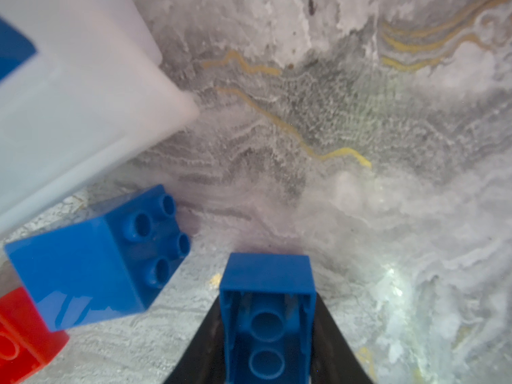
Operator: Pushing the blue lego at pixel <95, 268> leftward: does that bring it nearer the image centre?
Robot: no
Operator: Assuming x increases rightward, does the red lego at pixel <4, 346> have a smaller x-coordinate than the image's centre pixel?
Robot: yes
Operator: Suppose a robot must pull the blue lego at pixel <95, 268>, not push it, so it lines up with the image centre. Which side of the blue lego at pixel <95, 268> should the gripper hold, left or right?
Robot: right
